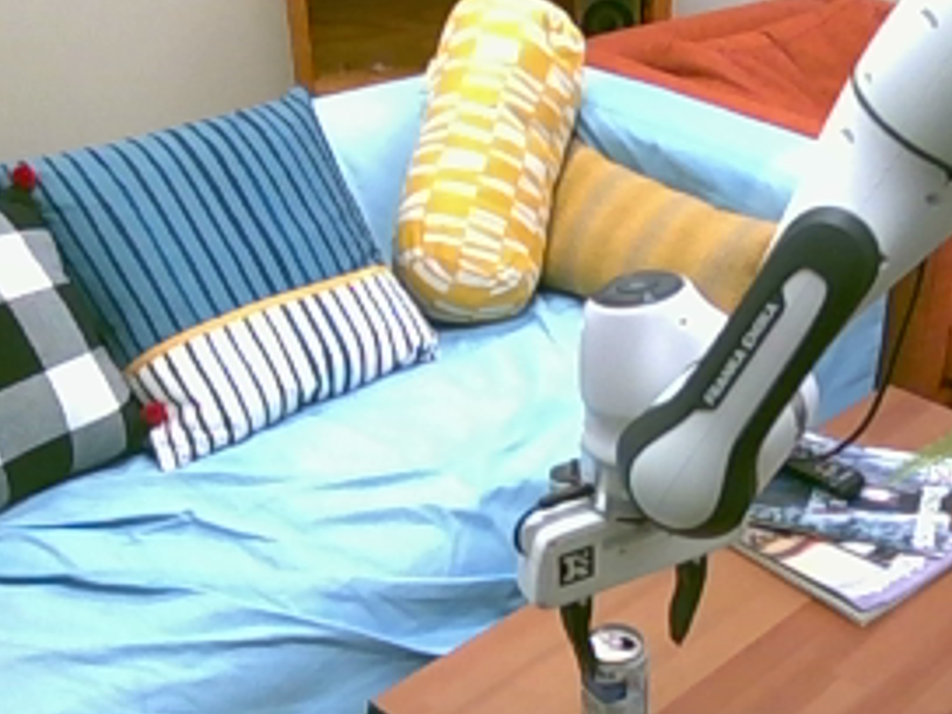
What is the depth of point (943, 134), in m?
0.776
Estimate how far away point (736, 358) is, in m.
0.861
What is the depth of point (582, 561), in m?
1.085
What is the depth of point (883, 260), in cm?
82.0
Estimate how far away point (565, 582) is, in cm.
108.7
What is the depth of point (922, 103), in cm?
77.0
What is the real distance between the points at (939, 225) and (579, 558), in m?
0.398
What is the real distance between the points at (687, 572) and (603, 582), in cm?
8.9
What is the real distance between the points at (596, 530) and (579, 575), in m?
0.042
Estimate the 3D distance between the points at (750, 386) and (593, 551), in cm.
26.7
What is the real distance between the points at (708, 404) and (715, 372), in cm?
2.2
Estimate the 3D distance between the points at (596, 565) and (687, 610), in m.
0.127
